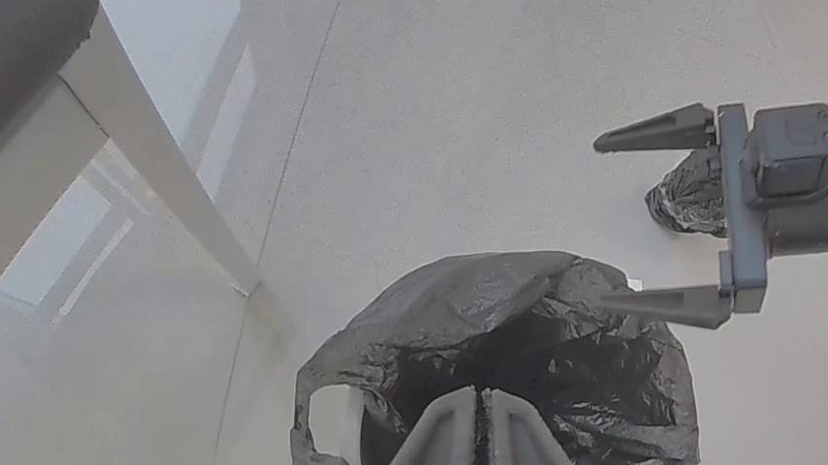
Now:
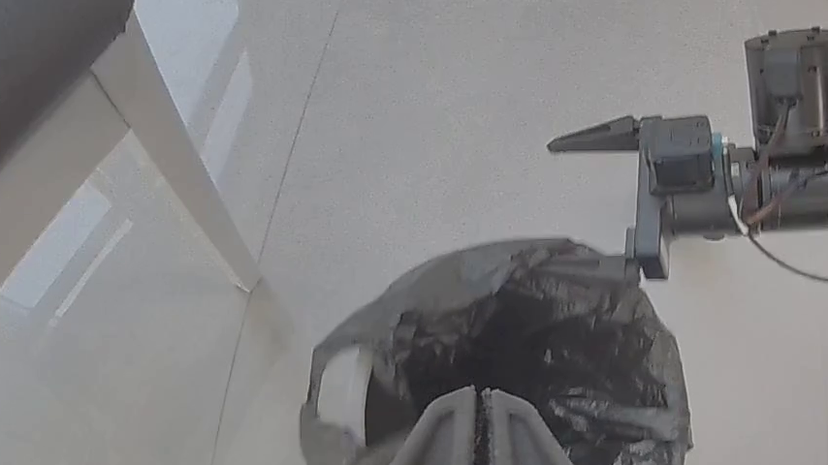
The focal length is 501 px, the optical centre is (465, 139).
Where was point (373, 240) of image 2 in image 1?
[375, 240]
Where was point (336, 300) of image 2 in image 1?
[337, 303]
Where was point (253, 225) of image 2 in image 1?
[252, 226]
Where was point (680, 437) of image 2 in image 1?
[688, 455]
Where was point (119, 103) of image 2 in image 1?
[94, 110]
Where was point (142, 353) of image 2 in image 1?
[140, 358]
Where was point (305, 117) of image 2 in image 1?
[304, 115]
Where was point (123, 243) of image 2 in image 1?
[120, 246]
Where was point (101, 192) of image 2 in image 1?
[98, 190]
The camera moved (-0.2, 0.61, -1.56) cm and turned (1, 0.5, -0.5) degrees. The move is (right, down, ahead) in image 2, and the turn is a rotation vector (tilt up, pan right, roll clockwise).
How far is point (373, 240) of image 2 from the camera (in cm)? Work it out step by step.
In image 1: (375, 240)
Lens distortion: small
Corrected for the turn = (375, 240) rotated by (-1, -0.5, 0.5) degrees = (369, 248)
Parallax in y = 248 − 240 = 8 px, too small to triangulate
Estimated depth ≈ 55.4 cm
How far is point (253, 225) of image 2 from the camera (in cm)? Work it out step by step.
In image 1: (252, 226)
Lens distortion: too large to triangulate
Estimated depth ≈ 52.5 cm
